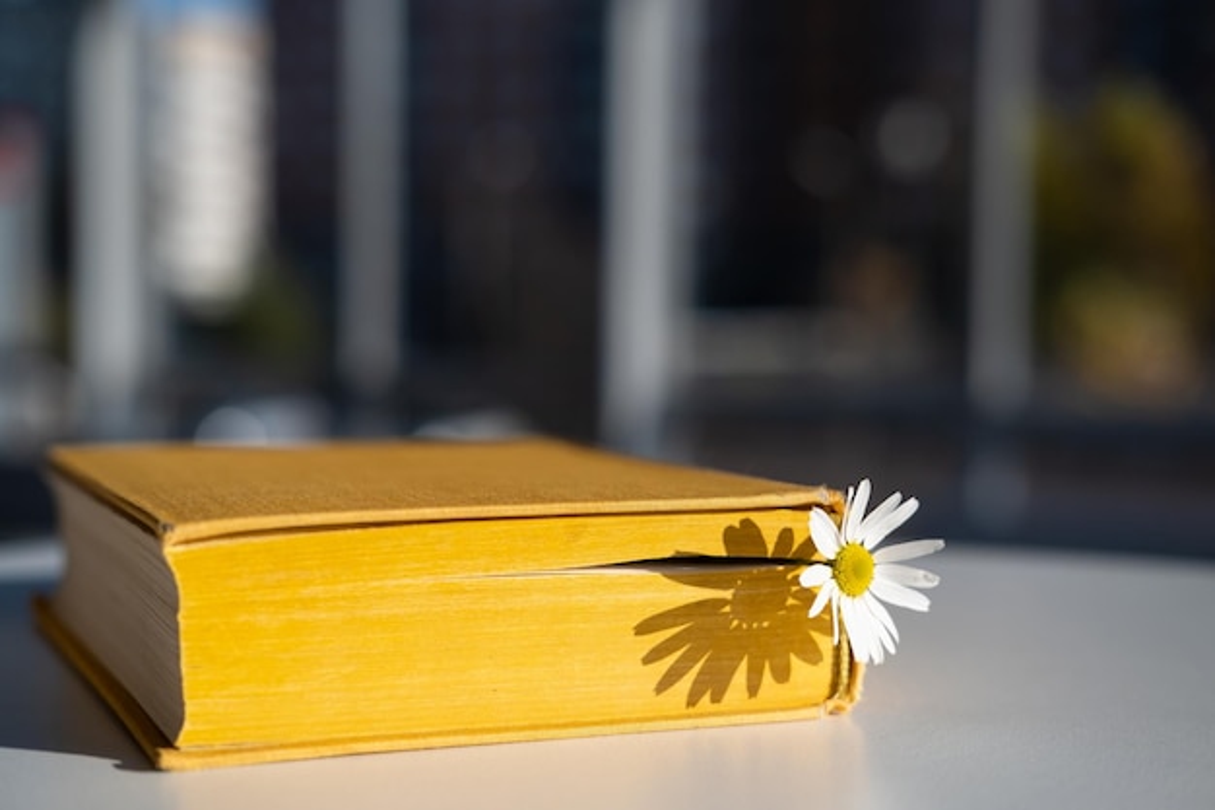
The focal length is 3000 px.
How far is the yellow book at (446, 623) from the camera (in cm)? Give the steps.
Endpoints: (41, 628), (830, 617)
Physical size ~ 14.7 cm
Apparent size = sqrt((830 - 41)**2 + (628 - 617)**2) = 789 px
Distance = focal length * physical size / apparent size = 3000 * 14.7 / 789 = 55.9 cm
